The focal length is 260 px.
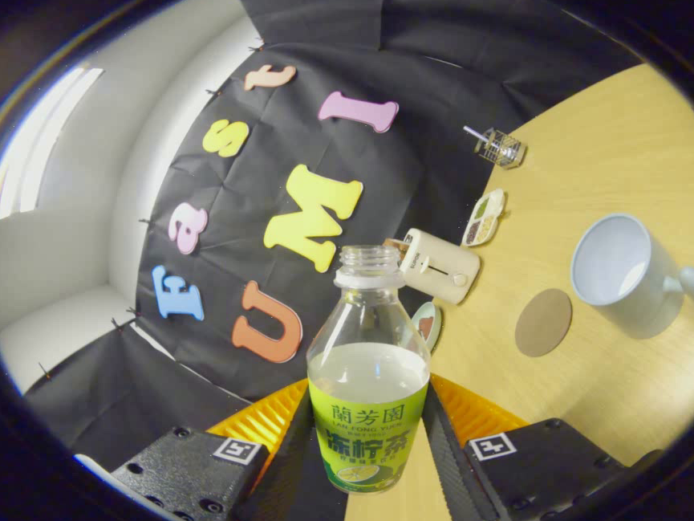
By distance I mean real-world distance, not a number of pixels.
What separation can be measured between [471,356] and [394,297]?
0.379m

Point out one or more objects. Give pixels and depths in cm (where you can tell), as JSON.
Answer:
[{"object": "small divided dish", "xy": [483, 217], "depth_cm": 58.3}, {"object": "clear uncapped bottle", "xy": [367, 380]}, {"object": "white mug", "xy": [622, 275]}, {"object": "small clear glass jar", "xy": [498, 146]}, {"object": "cream toaster", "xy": [439, 265], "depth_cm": 51.6}, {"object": "little plate", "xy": [427, 323]}]

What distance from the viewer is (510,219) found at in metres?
0.500

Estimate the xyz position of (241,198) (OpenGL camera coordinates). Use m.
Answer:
(-0.411, 0.279, -0.925)

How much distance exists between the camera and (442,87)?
703mm

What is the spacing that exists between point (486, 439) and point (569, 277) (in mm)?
312

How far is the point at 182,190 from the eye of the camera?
99.6 cm

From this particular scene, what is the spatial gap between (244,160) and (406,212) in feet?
2.239

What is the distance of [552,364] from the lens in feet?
0.668

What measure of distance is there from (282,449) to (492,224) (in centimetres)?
62.0

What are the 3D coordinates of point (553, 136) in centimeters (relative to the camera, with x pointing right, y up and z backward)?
(48.4, 35.7, -39.0)

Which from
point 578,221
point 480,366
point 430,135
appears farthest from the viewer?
point 430,135

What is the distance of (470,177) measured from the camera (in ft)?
2.399

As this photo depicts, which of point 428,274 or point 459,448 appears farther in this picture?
point 428,274

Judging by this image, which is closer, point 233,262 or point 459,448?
point 459,448

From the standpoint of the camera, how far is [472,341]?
0.416m

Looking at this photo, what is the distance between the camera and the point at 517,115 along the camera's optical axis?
0.653m

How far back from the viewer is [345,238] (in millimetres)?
844
